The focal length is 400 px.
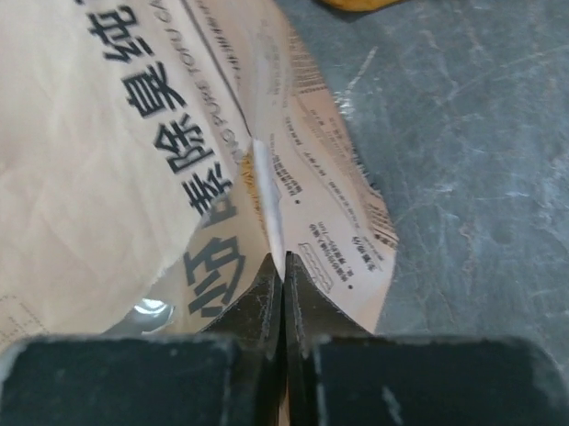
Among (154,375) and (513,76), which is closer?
(154,375)

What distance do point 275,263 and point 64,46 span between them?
0.083 meters

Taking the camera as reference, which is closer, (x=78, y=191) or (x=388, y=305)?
(x=78, y=191)

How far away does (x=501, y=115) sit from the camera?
242mm

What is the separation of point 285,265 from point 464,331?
0.182 m

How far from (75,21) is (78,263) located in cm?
4.9

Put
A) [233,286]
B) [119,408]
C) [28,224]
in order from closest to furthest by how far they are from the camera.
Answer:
[119,408] → [28,224] → [233,286]

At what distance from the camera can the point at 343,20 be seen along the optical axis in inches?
10.26

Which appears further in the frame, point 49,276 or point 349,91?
point 349,91

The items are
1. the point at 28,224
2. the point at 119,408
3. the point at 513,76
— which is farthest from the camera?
the point at 513,76

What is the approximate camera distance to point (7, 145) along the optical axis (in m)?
0.073

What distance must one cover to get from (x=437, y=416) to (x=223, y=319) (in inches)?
2.42

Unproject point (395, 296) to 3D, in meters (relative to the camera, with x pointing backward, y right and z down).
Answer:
(-0.262, 0.074, 0.055)

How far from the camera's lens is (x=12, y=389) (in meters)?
0.032

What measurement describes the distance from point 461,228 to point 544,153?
0.066 metres

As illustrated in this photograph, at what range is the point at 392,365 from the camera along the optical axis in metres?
0.032

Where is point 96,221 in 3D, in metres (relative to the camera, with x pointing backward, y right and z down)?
(-0.080, -0.038, 0.002)

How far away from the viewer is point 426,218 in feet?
0.838

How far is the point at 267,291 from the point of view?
0.341 feet

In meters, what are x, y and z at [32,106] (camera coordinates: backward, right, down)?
(-0.075, -0.048, -0.020)

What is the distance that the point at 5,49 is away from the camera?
74mm

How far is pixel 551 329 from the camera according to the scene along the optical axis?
242 millimetres
